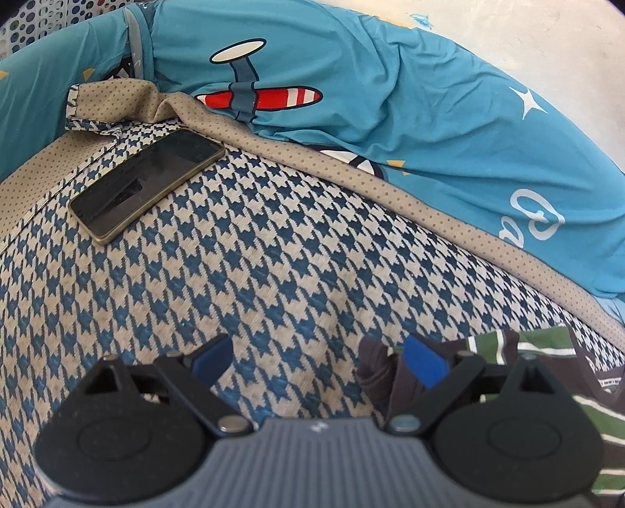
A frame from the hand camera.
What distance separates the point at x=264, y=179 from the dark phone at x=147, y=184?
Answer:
115 mm.
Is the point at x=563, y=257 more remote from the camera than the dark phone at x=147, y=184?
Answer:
Yes.
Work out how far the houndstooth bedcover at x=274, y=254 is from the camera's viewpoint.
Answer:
228 mm.
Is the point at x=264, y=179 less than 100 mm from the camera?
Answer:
No.
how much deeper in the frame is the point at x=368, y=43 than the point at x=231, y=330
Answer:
33 mm.
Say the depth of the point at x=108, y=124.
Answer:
260 mm.
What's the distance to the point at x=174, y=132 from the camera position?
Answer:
278 mm.
